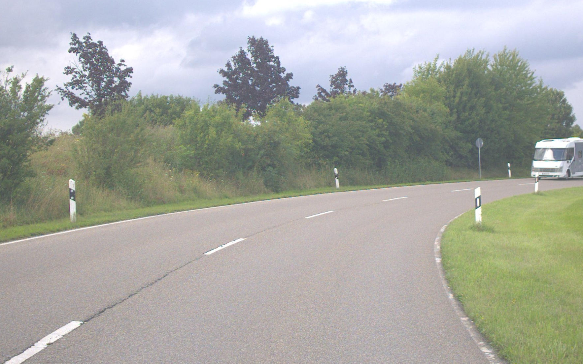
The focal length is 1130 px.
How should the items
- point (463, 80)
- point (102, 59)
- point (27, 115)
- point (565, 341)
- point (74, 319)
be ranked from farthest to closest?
point (463, 80)
point (102, 59)
point (27, 115)
point (74, 319)
point (565, 341)

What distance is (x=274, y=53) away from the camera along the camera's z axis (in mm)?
68997

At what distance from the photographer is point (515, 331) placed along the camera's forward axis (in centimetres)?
972

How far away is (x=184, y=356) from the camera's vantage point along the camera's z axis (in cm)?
902

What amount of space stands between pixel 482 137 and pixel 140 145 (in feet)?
150

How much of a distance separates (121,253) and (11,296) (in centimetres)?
575

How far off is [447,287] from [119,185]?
23700 mm

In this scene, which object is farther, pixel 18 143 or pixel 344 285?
pixel 18 143

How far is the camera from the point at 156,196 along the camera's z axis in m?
36.4

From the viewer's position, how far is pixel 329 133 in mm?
57999

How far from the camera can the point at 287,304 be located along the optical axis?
40.3ft

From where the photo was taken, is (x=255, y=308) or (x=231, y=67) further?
(x=231, y=67)

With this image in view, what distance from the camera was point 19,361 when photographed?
8.59 meters

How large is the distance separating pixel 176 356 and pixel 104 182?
1090 inches

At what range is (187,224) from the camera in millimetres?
26051

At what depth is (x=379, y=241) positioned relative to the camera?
2192 centimetres

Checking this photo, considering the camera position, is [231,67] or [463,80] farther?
[463,80]

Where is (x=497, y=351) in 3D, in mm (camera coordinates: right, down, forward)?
(1707, 1400, 9357)

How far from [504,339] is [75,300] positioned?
505 centimetres

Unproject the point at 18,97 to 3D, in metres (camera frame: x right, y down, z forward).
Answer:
(-7.17, -2.21, 29.77)

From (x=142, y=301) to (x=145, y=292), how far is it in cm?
77

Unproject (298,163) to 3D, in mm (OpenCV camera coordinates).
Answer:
(354, -872, 53859)

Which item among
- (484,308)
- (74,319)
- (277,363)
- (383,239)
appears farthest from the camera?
(383,239)
